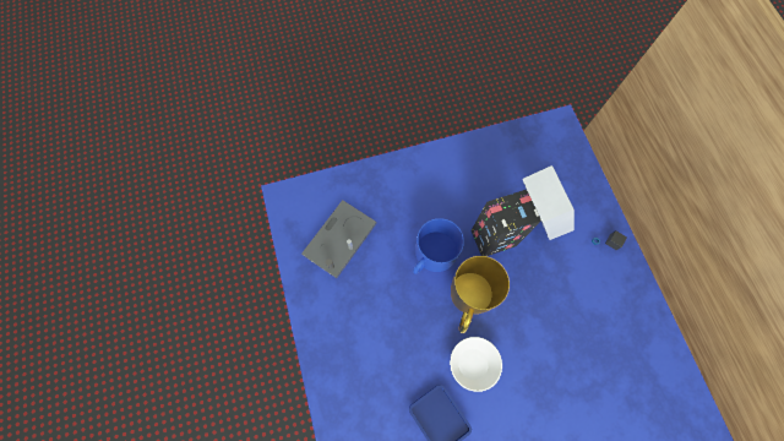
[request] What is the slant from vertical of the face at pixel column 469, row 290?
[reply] about 90 degrees
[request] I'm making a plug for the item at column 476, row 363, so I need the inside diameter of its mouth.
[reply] about 3.4 inches
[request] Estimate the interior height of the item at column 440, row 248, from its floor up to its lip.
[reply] about 3.0 inches
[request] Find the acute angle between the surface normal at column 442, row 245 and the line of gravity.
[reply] about 0 degrees
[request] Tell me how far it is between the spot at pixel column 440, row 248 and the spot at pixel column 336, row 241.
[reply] about 8.1 inches
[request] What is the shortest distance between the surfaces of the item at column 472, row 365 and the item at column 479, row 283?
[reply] about 0.6 inches
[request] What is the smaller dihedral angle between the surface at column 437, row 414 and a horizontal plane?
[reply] about 0 degrees
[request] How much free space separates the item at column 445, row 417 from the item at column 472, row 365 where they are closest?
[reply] about 1.0 inches
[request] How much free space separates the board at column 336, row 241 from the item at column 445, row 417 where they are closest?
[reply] about 10.4 inches
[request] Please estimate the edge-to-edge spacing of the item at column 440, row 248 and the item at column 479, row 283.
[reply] about 0.7 inches
